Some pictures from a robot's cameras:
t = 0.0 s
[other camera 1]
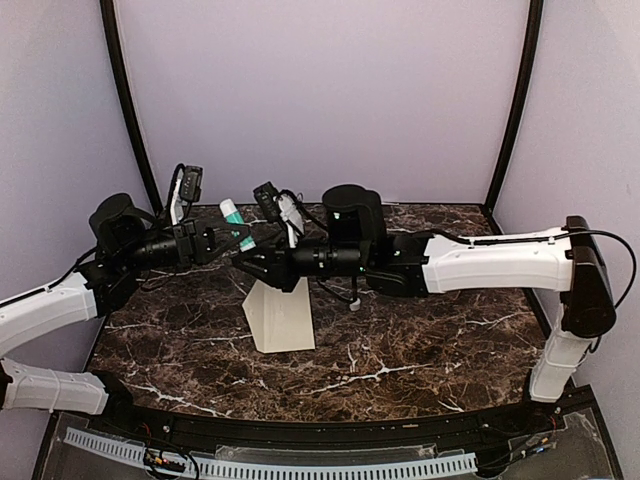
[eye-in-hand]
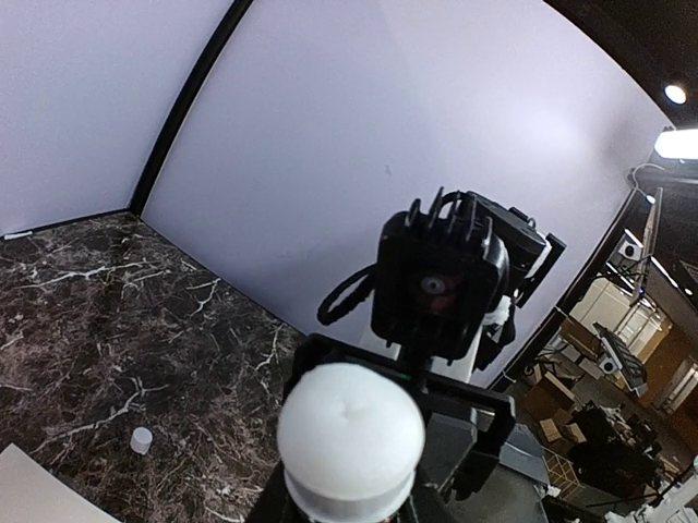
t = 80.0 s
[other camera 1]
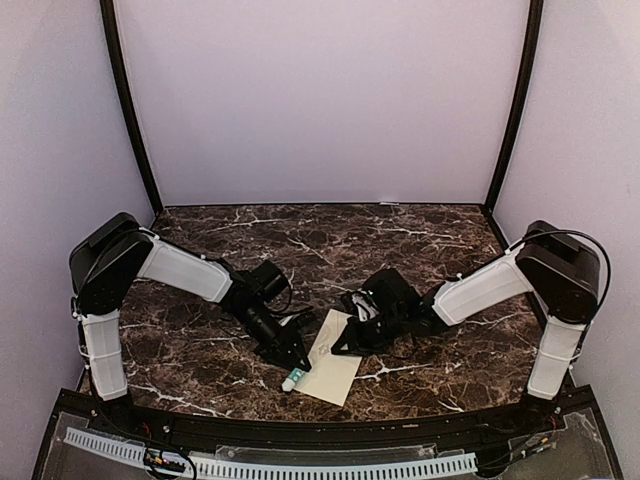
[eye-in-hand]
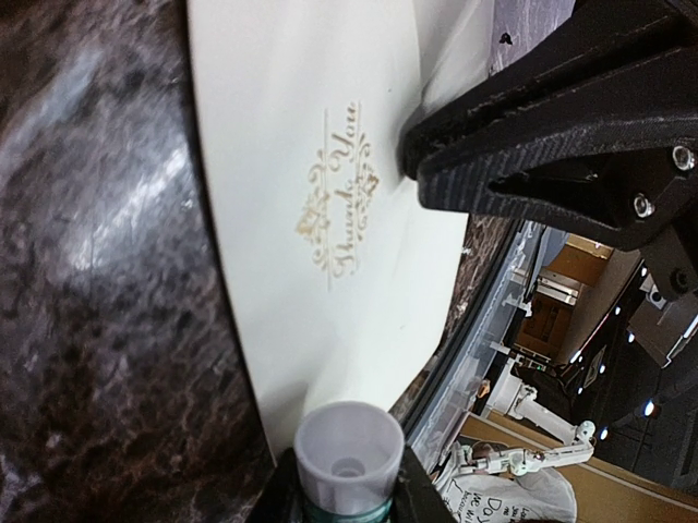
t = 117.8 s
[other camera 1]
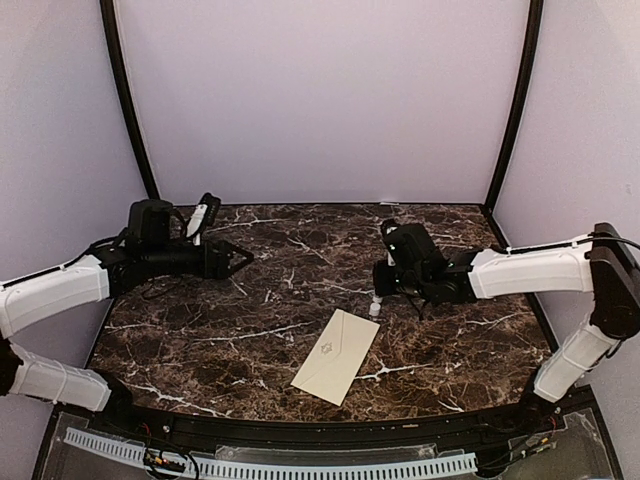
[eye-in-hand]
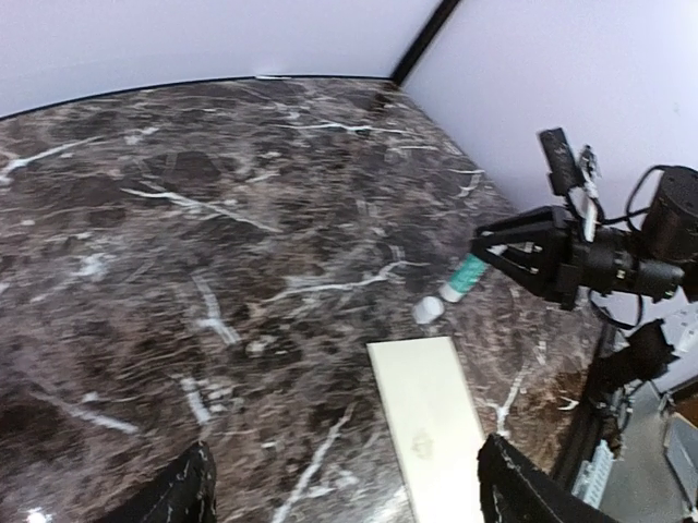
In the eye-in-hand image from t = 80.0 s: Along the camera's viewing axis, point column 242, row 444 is 2.8 in out.
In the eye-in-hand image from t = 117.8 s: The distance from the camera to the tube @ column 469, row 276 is 14.1 in.
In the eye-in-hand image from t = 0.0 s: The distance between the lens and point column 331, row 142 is 30.5 in.
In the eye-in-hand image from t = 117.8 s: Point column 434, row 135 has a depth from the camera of 27.9 in.
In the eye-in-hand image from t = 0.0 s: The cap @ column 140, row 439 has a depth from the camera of 13.7 in.
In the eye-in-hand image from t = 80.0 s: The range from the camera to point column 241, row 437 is 2.8 in.
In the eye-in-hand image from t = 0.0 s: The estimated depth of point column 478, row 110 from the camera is 27.8 in.
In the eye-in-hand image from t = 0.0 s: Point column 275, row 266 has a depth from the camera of 33.7 in.
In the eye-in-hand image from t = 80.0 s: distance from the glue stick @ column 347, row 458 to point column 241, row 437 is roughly 0.9 in
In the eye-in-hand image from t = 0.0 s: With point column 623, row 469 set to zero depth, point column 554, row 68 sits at -69.5 in.
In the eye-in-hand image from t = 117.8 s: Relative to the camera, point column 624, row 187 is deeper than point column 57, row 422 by 15.2 in.
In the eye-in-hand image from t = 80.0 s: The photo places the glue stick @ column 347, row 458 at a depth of 2.8 in.
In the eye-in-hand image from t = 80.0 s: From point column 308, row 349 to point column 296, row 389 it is 0.4 in.
